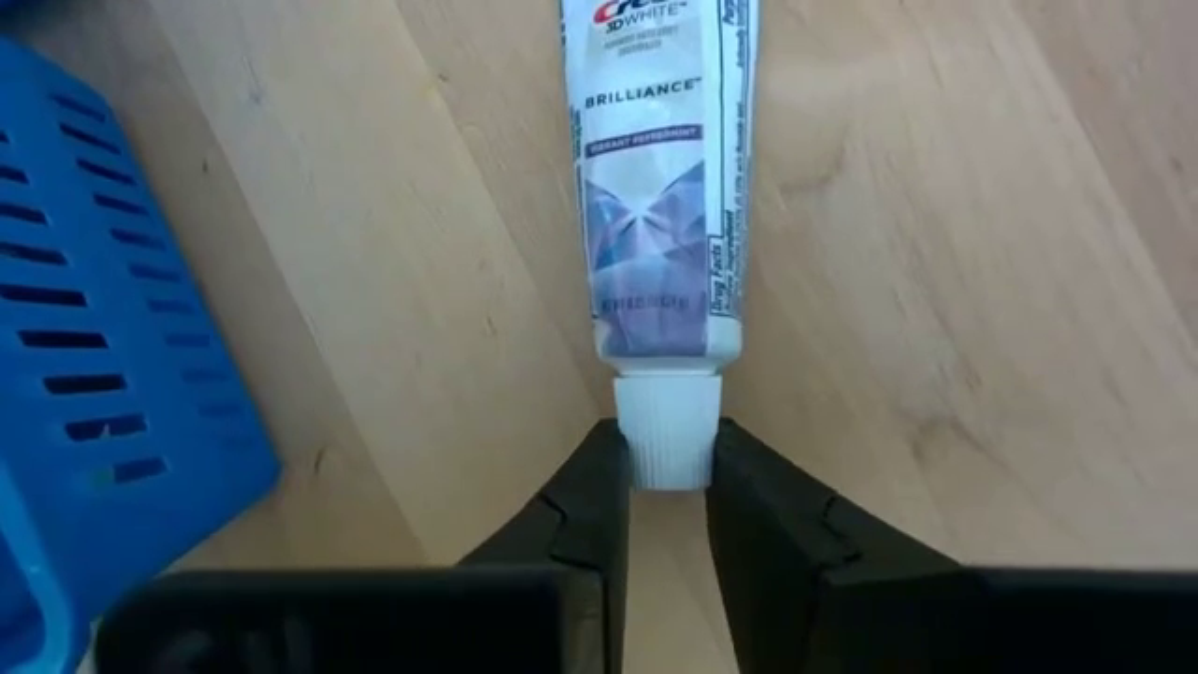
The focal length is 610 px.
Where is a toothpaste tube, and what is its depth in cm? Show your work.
Pixel: (659, 53)
Opposite edges: (584, 245), (745, 245)
Span in pixels = 745 − 584 = 161 px
Physical span ≈ 2.6 cm
Depth = focal length × physical span / span in pixels = 610 × 2.6 / 161 = 9.9 cm
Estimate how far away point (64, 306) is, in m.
0.09
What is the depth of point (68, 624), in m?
0.07
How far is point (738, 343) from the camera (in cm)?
9.6
